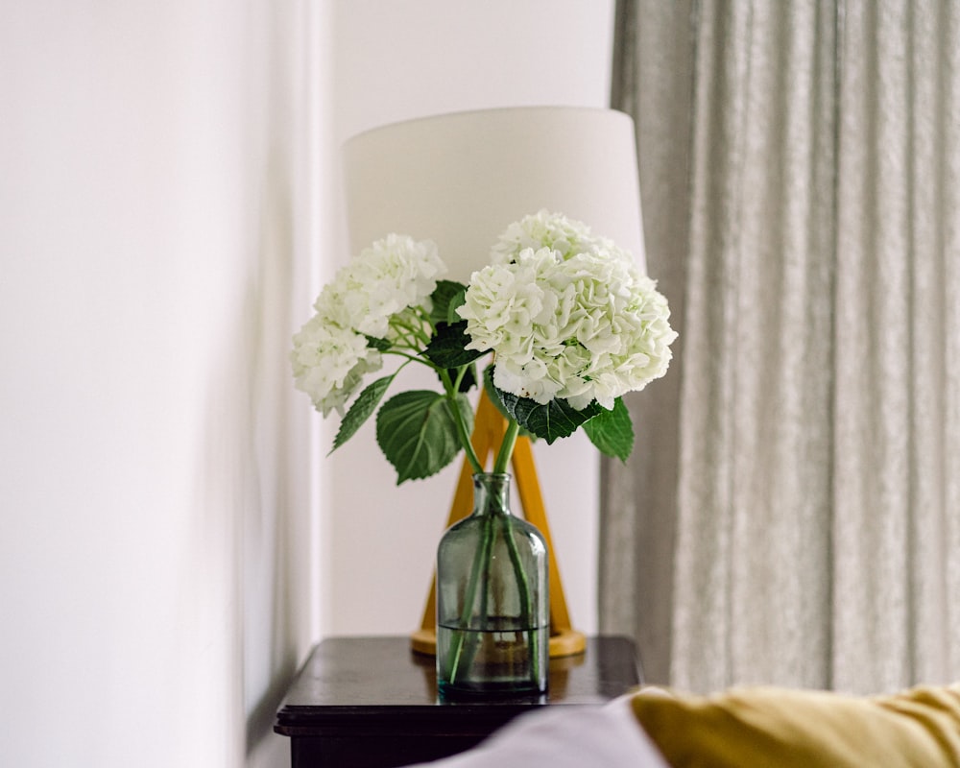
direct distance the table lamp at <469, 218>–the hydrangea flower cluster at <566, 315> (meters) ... 0.3
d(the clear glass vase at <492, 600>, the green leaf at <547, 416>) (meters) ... 0.2
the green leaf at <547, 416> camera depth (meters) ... 1.3
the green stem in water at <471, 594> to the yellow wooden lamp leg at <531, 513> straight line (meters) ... 0.3
